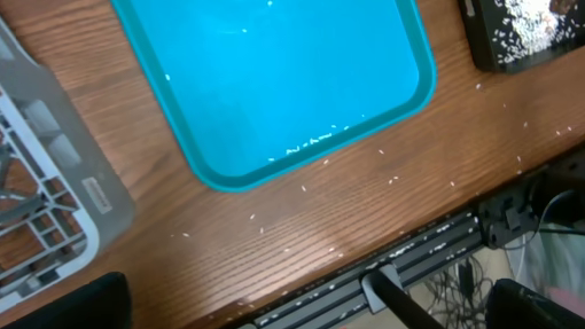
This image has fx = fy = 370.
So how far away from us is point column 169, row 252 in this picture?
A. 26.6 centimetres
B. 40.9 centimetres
B.

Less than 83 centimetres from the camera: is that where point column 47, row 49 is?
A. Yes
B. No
A.

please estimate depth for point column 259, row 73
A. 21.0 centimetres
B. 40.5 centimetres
B.

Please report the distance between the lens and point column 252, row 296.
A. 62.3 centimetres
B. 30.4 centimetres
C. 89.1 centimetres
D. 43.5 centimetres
D.

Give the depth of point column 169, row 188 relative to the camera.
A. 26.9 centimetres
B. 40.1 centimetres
B.

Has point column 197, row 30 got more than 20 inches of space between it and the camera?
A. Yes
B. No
B.

